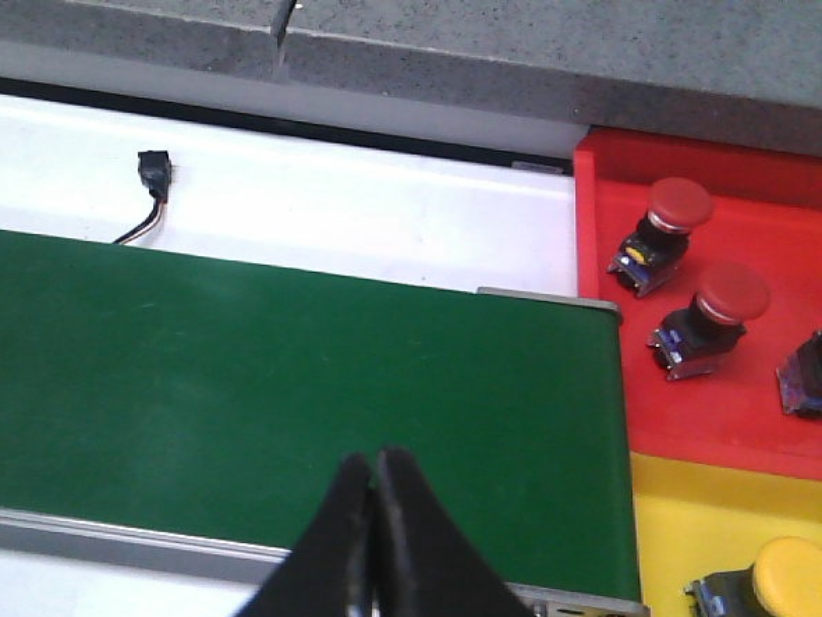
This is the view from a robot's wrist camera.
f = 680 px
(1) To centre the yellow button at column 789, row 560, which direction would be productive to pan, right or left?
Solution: Right.
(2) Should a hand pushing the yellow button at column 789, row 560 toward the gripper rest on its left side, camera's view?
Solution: No.
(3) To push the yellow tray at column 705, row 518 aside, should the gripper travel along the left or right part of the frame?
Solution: Right.
